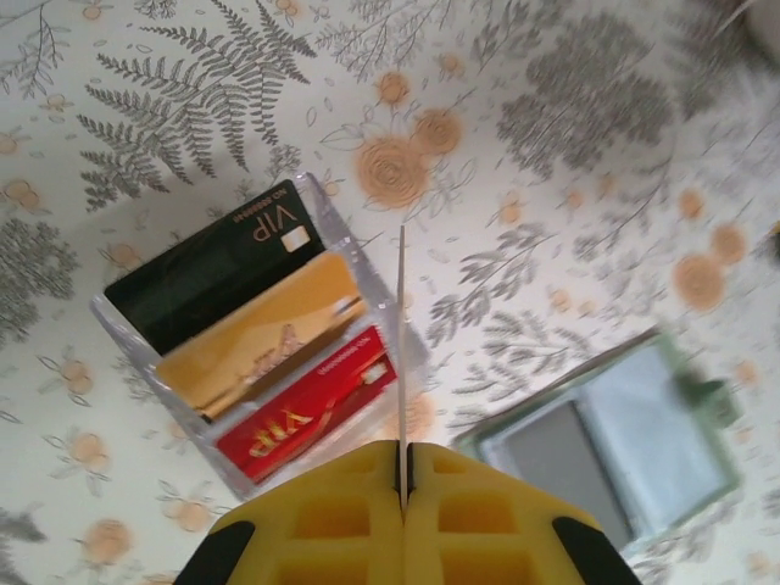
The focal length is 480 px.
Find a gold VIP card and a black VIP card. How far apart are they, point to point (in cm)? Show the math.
Gold VIP card: pixel (261, 341), depth ≈ 20.4 cm
Black VIP card: pixel (215, 271), depth ≈ 19.4 cm
Gap in the image plane ≈ 3.4 cm
Depth gap = 20.4 - 19.4 = 1.0 cm
Distance = √(gap in the image plane² + depth gap²) = √(3.4² + 1.0²) = 3.5 cm
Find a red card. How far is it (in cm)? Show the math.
Location: (354, 377)
Edges: (236, 464), (386, 352)
Size in pixels = √((386 - 236)² + (464 - 352)²) = 187 px
True size ≈ 8.3 cm
Distance = focal length · true size / size in pixels = 480 · 8.3 / 187 = 21.3 cm
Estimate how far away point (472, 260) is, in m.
0.285
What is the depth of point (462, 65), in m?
0.309
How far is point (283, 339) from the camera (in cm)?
21.0
